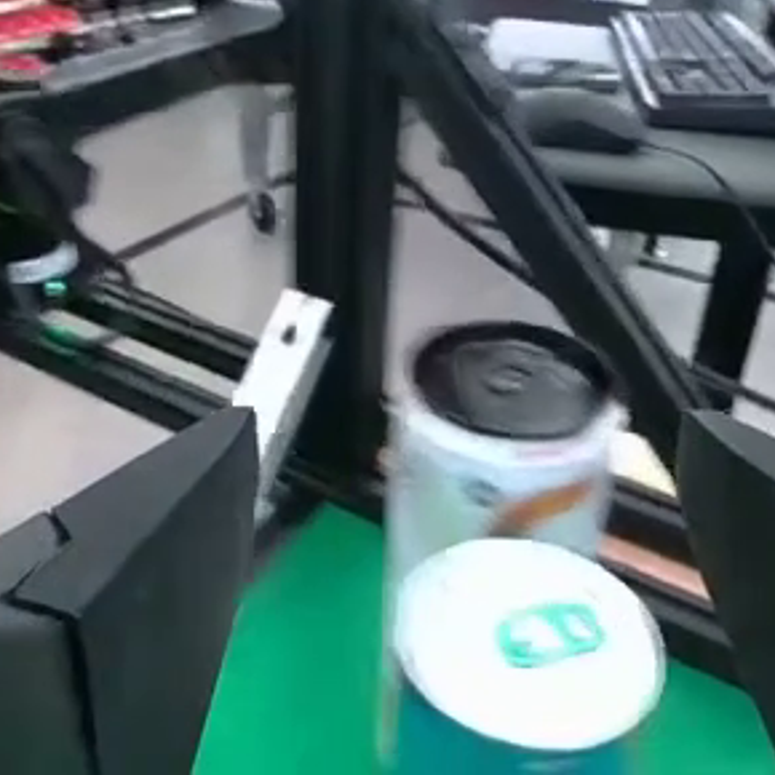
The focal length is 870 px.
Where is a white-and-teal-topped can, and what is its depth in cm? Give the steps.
Pixel: (527, 640)
Opposite edges: (396, 657), (664, 657)
Size in the image = 664 - 396 = 268 px
Real size ~ 5.2 cm
Distance = focal length * real size / size in the image = 870 * 5.2 / 268 = 16.9 cm
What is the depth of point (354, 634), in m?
0.344
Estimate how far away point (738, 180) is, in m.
0.664
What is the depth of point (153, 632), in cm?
7.3
